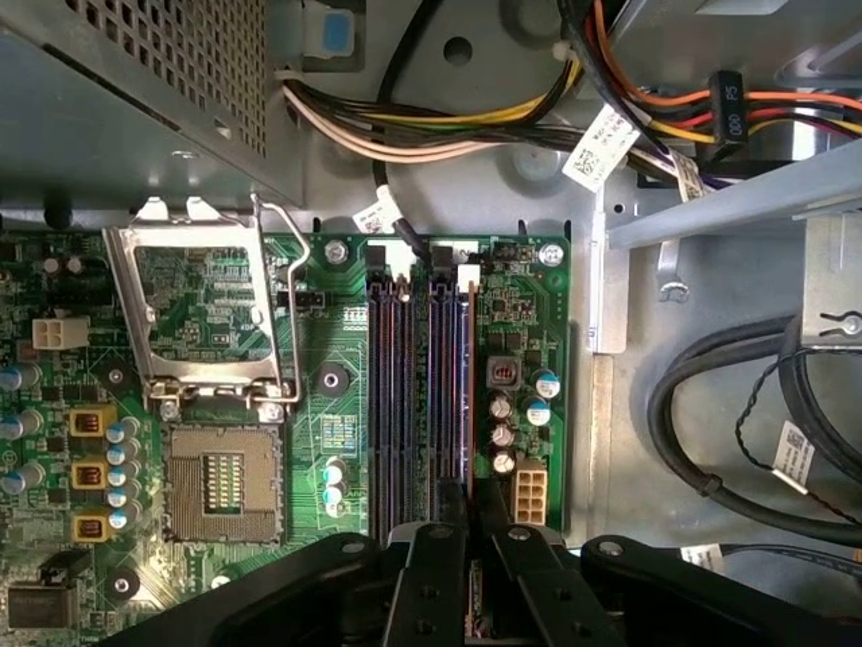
I'm wondering whether the bare CPU socket is less wide than 0.7 inches. True or false?
False

How far does the camera sit from the green motherboard? Spell it out.
Seven inches

Taking depth into account, what's the distance between the bare CPU socket @ (214, 472) and the green motherboard @ (342, 405)? Spell it out.
Two inches

Give me the range from the camera to the bare CPU socket. Spell it out.
Seven inches

